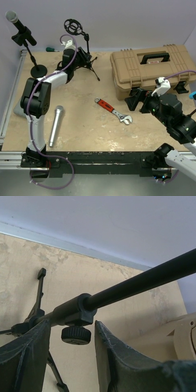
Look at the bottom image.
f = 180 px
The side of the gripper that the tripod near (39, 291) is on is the left.
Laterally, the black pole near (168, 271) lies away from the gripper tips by 5 cm right.
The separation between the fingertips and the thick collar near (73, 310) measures 2 cm.
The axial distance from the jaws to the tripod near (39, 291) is 10 cm.
